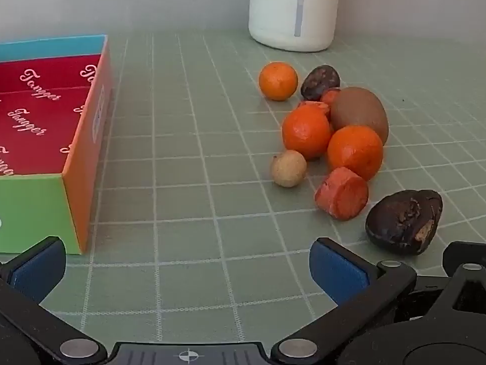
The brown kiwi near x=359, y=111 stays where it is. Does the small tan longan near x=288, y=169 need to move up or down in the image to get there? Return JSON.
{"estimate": "up"}
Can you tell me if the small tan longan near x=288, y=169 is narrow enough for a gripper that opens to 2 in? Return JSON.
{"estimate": true}
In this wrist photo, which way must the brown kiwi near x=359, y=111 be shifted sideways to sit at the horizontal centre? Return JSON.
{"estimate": "left"}
